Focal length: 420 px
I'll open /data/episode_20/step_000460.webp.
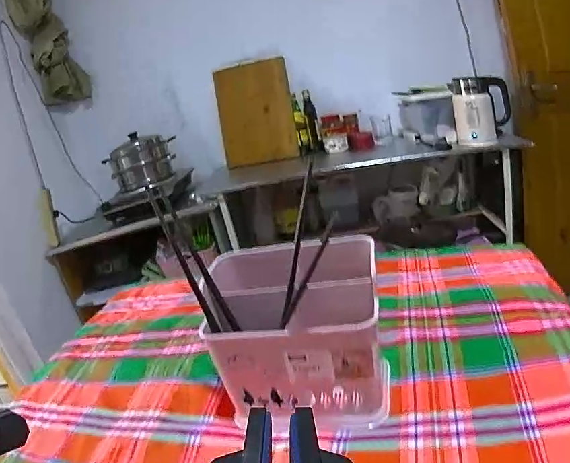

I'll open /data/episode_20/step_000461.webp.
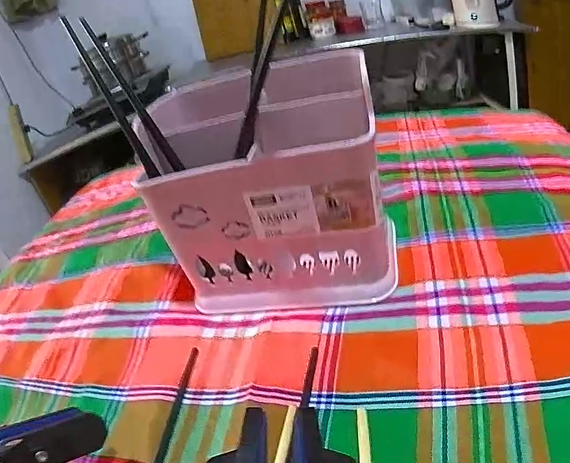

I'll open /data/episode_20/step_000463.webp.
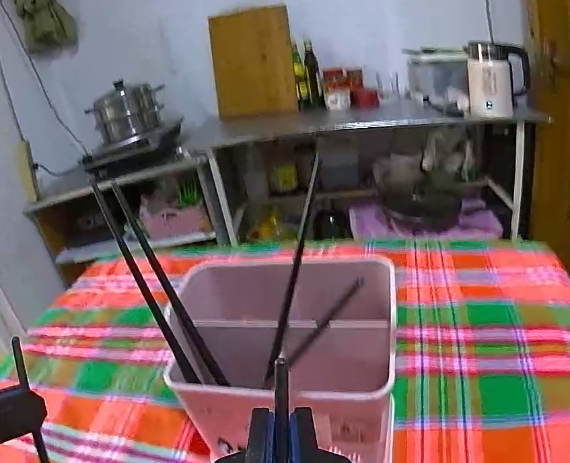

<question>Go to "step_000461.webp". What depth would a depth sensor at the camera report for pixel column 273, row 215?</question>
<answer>23.9 centimeters.</answer>
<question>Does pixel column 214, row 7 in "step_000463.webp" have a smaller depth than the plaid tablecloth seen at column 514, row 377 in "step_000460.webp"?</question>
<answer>No.</answer>
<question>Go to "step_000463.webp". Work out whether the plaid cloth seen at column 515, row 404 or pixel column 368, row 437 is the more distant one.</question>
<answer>The plaid cloth seen at column 515, row 404.</answer>
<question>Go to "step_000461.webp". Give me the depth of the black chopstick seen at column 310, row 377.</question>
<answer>22.0 centimeters.</answer>
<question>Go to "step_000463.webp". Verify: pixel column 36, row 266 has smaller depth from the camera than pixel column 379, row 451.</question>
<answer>No.</answer>
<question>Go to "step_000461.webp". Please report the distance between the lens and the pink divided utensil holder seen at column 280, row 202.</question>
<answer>23.2 centimeters.</answer>
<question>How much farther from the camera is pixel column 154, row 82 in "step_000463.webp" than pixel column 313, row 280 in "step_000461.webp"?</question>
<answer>135.9 centimeters.</answer>
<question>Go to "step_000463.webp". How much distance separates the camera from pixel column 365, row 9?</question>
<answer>144.4 centimeters.</answer>
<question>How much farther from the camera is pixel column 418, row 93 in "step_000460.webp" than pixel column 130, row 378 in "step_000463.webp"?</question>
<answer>107.0 centimeters.</answer>
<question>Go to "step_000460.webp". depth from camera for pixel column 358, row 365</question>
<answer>30.8 centimeters.</answer>
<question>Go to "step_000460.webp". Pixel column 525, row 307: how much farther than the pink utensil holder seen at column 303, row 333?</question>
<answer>11.0 centimeters.</answer>
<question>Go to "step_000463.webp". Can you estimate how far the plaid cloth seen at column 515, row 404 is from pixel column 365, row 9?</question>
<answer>155.0 centimeters.</answer>
